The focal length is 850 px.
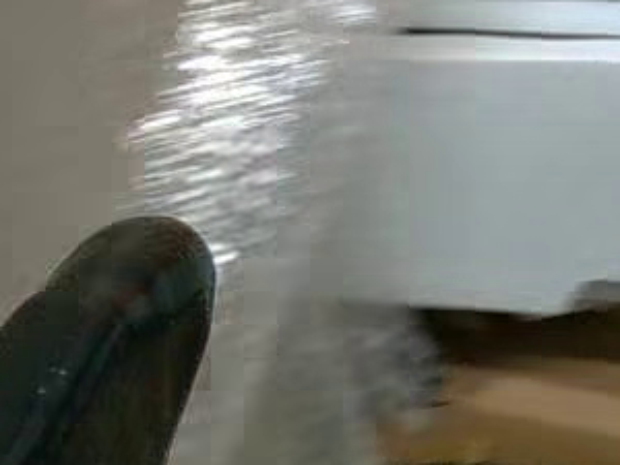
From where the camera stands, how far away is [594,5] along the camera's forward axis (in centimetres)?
35.4

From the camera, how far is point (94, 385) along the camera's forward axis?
0.069m

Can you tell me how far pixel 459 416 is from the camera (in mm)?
483

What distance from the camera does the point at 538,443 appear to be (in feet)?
1.572

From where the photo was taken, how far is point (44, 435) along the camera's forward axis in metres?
0.064

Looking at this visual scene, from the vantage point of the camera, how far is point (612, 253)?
39.6 centimetres

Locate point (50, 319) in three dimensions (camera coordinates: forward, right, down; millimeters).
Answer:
(75, -22, 7)

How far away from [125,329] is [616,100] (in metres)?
0.318

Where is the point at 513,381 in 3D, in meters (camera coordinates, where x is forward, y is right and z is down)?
(0.486, 0.120, 0.088)

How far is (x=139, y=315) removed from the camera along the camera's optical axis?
7.9 centimetres

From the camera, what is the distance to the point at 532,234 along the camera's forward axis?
1.311ft

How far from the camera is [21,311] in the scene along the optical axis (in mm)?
78

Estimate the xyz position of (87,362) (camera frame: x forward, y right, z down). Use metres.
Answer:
(0.070, -0.018, 0.010)
